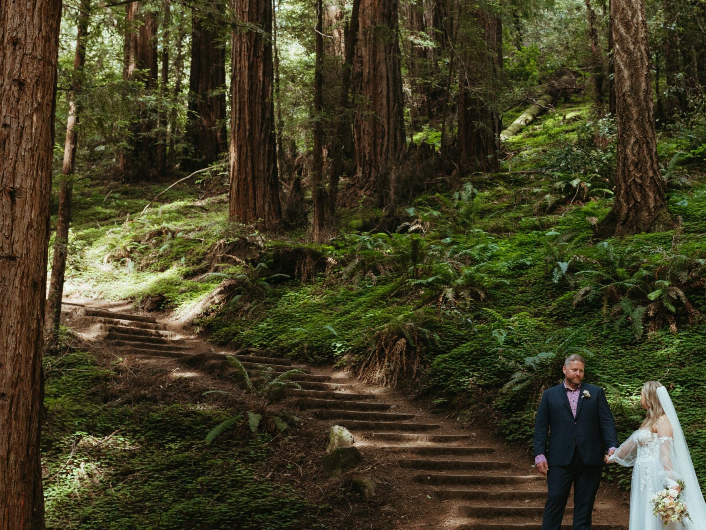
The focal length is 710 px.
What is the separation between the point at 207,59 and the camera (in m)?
22.7

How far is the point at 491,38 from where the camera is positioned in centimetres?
1884

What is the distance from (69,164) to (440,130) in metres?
14.6

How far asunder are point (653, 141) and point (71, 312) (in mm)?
10620

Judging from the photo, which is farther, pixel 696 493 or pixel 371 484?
pixel 371 484

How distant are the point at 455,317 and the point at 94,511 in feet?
21.1

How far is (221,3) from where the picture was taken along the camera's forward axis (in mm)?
10780

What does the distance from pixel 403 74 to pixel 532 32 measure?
9.75 meters

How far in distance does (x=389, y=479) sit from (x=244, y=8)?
11.2 metres

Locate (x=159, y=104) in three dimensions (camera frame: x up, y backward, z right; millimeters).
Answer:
(3276, -14796, -3969)

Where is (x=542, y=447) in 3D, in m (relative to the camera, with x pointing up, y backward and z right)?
(-1.56, -5.98, 1.62)

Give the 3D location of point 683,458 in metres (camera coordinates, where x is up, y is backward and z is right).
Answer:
(-1.53, -5.50, 2.61)

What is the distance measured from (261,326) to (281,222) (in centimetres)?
423

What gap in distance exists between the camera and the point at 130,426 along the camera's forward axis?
8581 millimetres

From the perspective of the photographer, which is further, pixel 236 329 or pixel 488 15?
pixel 488 15

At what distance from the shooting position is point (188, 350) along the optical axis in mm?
11557

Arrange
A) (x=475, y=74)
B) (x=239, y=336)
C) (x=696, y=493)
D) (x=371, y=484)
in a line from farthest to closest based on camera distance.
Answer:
(x=475, y=74) → (x=239, y=336) → (x=371, y=484) → (x=696, y=493)

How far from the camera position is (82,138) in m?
10.4

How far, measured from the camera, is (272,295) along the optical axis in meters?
13.7

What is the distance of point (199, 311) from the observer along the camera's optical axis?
43.7 feet

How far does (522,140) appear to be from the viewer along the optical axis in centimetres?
2117

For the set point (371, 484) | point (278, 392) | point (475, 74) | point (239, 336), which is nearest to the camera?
point (371, 484)

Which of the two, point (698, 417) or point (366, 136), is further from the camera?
point (366, 136)
